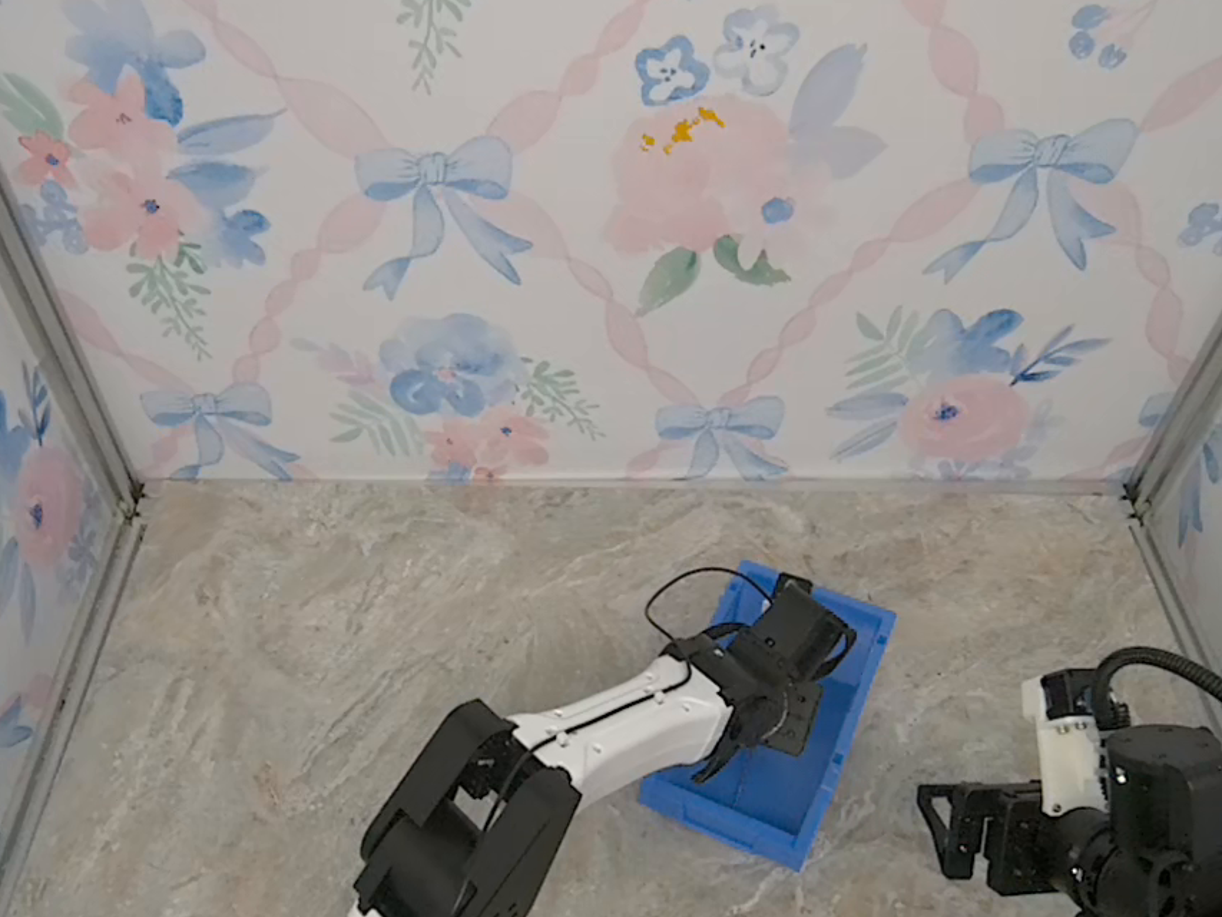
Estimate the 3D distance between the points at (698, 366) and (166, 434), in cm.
59.8
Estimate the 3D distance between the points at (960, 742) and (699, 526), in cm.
35.9
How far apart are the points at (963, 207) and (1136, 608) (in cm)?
45.7
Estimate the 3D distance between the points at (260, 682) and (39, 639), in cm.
23.7
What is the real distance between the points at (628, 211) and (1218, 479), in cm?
69.3
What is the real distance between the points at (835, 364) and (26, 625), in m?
0.872
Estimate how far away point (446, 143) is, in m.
0.955
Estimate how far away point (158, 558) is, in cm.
116.4
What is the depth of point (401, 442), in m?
1.210
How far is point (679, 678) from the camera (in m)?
0.731
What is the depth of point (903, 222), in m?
1.008
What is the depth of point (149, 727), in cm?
103.2
